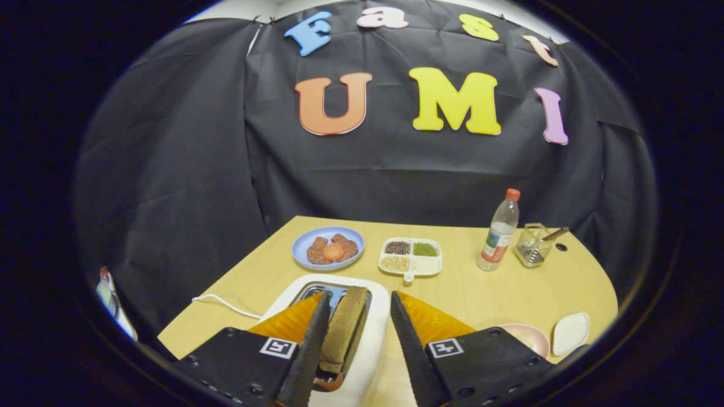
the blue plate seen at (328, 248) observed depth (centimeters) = 51.0
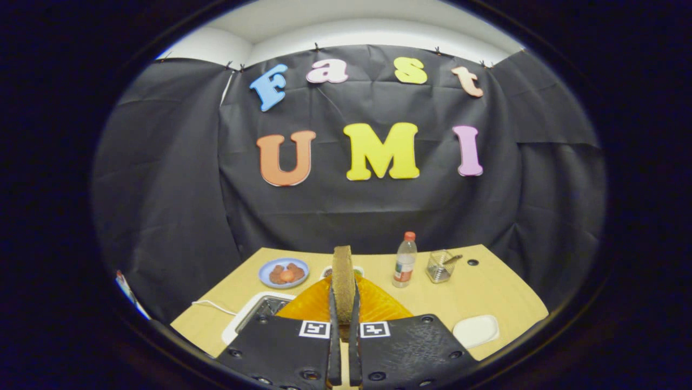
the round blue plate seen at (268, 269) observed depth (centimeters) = 59.4
